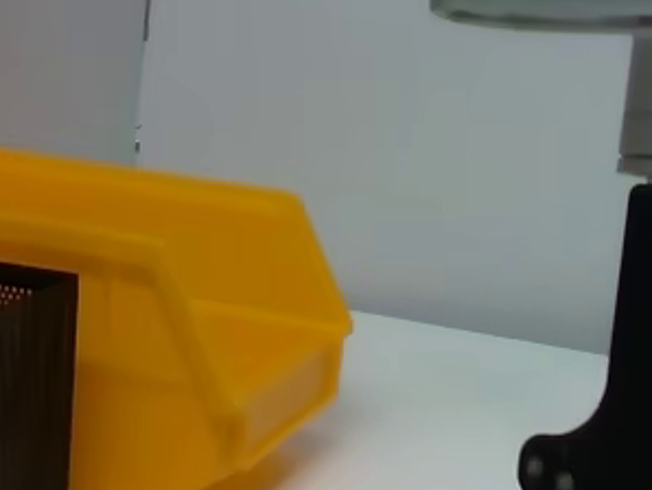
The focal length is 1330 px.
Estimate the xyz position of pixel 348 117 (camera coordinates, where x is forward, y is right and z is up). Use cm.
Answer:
(89.7, 1.5, 8.7)

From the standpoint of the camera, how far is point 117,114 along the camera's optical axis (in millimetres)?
905

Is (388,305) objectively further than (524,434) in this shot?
Yes

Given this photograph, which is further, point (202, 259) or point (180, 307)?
point (202, 259)

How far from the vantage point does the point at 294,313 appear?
63.9cm

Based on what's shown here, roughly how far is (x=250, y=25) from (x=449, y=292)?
227mm

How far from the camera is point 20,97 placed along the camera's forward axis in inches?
31.47

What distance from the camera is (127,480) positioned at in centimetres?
54.8

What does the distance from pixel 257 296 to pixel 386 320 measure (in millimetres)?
241

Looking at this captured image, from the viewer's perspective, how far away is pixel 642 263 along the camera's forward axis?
0.294m

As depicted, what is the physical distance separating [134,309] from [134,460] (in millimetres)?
64

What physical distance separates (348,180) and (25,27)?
241mm

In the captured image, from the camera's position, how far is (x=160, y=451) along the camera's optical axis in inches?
21.19

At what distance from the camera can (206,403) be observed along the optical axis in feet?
1.718

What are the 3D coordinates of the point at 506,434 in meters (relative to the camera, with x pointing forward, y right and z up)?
(0.684, 0.092, -0.096)

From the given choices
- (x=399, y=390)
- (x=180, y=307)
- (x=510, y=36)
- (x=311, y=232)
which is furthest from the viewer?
(x=510, y=36)

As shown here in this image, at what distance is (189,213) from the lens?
64.8 cm

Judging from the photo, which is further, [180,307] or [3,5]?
[3,5]

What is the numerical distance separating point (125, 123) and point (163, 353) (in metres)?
0.416

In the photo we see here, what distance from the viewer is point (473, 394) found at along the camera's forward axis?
2.434ft

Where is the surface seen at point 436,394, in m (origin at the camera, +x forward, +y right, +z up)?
(0.737, 0.061, -0.082)

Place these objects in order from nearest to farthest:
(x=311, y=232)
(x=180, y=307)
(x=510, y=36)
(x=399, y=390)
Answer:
(x=180, y=307) < (x=311, y=232) < (x=399, y=390) < (x=510, y=36)

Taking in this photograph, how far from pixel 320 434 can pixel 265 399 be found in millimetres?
117
